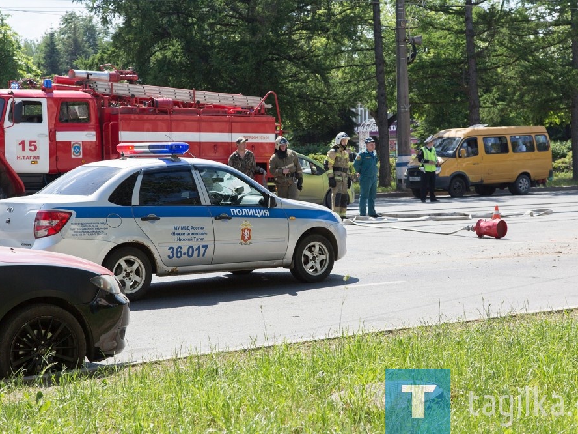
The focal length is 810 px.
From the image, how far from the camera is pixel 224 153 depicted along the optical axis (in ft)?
64.0

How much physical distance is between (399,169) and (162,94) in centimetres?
1119

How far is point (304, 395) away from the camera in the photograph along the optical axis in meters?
4.88

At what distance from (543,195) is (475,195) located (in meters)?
2.41

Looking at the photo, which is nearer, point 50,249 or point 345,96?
point 50,249

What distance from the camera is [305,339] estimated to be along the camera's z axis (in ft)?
22.2

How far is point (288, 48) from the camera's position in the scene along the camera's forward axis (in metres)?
29.5

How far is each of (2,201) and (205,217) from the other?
215 centimetres

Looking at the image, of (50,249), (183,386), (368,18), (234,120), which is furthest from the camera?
(368,18)

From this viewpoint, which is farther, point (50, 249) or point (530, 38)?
point (530, 38)

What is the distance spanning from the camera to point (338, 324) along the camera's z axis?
752cm

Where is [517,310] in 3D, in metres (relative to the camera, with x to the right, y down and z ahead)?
(2.21, 0.90, 7.79)

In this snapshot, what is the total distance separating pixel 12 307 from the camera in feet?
17.9

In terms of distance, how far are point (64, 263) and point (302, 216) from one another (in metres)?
4.30

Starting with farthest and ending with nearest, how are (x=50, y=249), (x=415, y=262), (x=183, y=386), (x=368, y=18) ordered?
(x=368, y=18) > (x=415, y=262) > (x=50, y=249) > (x=183, y=386)

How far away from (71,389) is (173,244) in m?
3.84

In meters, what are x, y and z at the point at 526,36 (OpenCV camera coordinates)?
(9.43, -7.16, 32.14)

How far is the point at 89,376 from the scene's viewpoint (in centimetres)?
561

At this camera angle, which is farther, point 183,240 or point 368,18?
point 368,18

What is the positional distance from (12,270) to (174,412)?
1.72 meters

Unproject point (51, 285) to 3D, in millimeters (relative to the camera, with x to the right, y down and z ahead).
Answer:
(-1651, 476, 5603)

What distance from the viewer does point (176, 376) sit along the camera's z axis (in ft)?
17.2

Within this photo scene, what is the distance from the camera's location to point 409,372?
5.24m
